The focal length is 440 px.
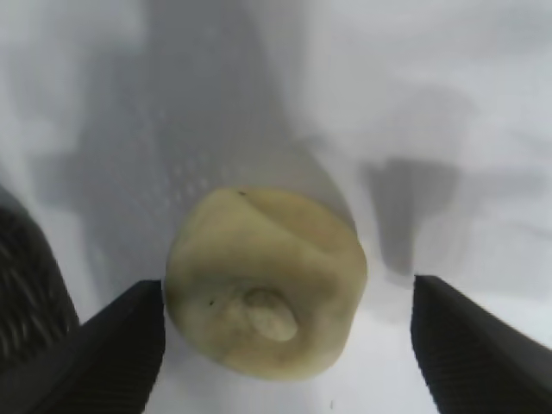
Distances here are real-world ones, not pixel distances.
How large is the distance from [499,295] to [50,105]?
0.174 m

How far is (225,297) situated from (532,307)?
0.317 ft

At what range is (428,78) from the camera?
129 millimetres

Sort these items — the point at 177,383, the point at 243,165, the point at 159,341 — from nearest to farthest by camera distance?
the point at 159,341, the point at 243,165, the point at 177,383

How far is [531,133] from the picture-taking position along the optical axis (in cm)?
12.7

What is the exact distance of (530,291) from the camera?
14.0 cm

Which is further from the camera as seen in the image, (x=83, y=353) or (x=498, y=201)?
(x=498, y=201)

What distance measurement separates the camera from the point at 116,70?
158 millimetres

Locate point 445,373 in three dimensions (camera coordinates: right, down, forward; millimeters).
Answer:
(38, 40, 102)

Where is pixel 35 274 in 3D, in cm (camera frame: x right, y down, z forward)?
(-9.4, 3.0, 17.3)

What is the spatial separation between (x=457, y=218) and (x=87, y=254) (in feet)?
0.478

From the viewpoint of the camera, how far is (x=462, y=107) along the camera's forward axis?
0.424 ft

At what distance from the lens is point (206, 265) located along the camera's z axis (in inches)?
4.87

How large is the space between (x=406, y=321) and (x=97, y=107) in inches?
5.35

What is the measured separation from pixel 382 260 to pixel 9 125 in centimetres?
15.5

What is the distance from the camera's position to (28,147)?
0.589 feet

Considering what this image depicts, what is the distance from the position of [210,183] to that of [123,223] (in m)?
0.045

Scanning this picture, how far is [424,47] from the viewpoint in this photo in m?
0.127

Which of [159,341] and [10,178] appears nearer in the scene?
[159,341]

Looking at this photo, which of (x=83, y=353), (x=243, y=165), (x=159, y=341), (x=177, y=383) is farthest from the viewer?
(x=177, y=383)

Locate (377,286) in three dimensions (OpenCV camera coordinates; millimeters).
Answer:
(34, 31, 154)

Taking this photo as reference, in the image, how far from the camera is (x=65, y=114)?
0.558 feet

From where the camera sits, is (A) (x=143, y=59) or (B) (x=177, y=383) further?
(B) (x=177, y=383)
